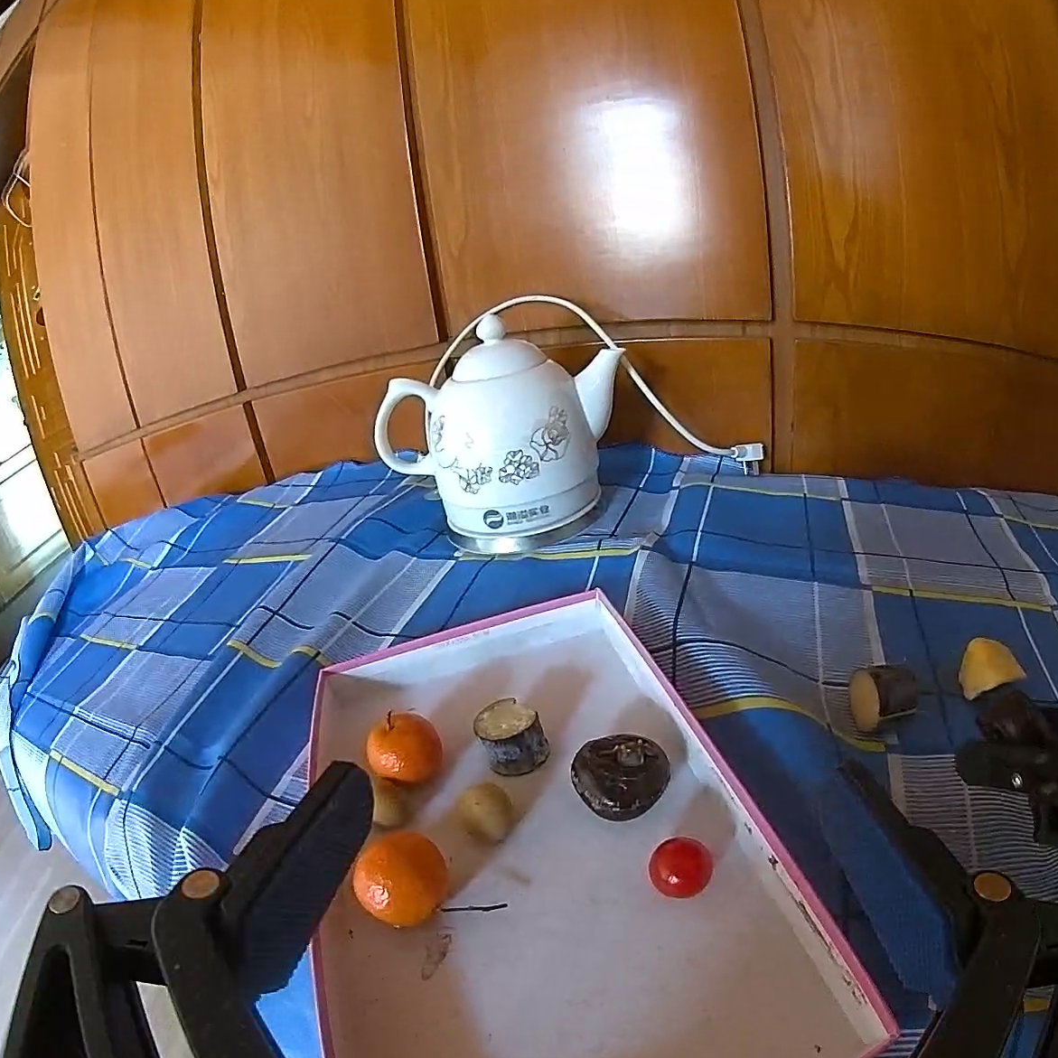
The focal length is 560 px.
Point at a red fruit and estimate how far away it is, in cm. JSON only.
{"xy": [680, 867], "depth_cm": 19.9}
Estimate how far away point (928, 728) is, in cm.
26.8
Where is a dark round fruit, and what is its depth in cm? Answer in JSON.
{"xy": [619, 775], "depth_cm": 23.9}
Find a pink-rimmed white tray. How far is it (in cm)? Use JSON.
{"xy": [780, 870], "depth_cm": 19.1}
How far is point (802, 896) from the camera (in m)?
0.175
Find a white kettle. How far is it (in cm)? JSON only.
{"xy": [512, 454], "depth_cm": 43.3}
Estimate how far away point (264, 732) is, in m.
0.296
